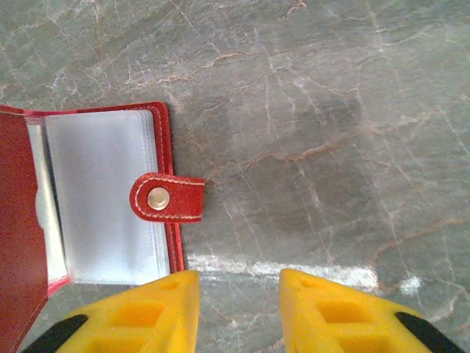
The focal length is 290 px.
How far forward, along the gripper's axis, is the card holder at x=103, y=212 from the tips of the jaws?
Looks like 0.07 meters.
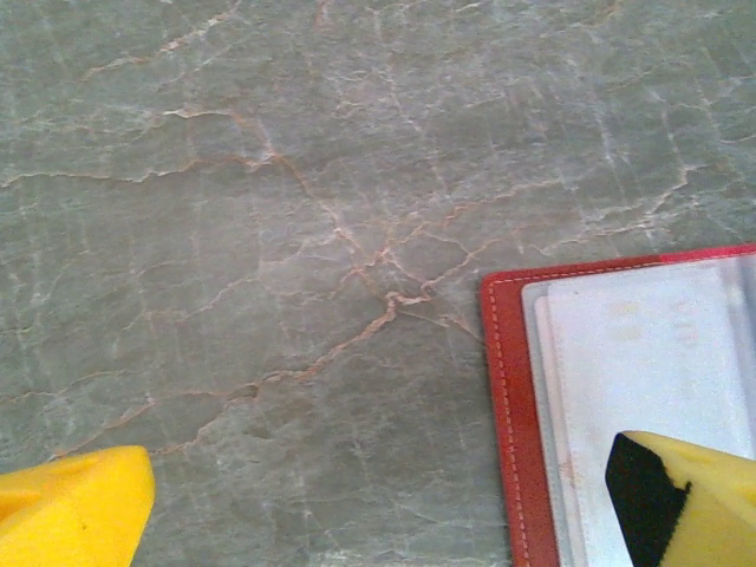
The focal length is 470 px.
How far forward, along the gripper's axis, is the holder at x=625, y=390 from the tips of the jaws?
Looks like 0.05 meters.
